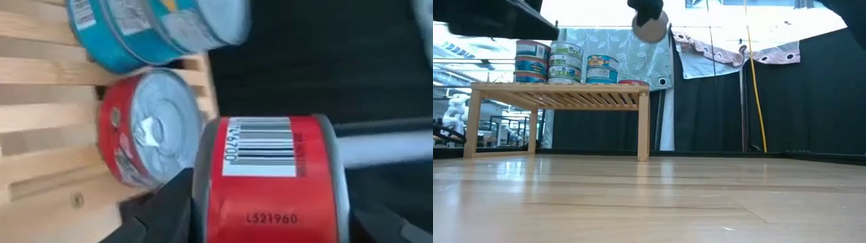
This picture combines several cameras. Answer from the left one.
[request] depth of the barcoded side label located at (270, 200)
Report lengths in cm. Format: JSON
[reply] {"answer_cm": 8.0}
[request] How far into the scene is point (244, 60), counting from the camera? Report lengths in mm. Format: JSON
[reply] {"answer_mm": 1295}
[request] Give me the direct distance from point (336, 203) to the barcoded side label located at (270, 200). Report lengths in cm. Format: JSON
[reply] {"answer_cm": 1.4}
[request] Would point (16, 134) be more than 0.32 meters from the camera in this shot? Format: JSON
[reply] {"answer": false}
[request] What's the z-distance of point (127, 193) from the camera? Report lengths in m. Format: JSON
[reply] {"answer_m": 0.275}
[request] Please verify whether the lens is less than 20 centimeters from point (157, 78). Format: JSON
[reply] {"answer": false}
